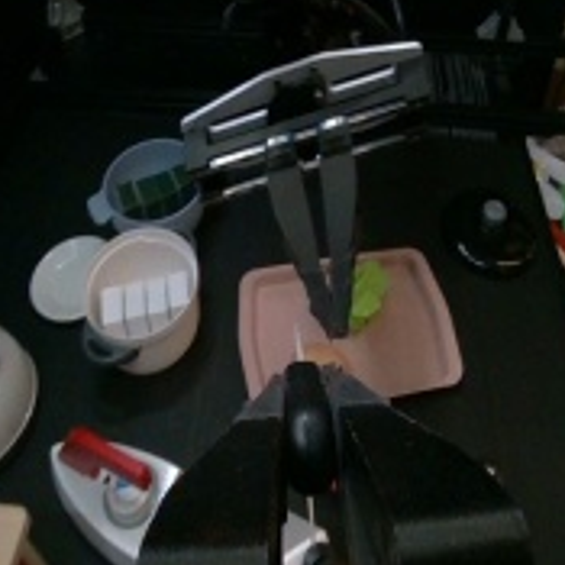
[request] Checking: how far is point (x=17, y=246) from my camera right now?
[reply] I'd say 63.0 cm.
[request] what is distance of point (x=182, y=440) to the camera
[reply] About 48.6 cm from the camera.
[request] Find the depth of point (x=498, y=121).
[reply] 70.6 cm or so.
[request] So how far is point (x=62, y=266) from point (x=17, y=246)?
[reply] Somewhere around 7.5 cm.
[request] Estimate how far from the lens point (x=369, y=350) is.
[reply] The camera is 52.5 cm from point (x=369, y=350).
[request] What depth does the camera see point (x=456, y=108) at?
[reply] Around 71.4 cm.
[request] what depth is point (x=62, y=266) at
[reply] Point (x=62, y=266) sits about 60.2 cm away.
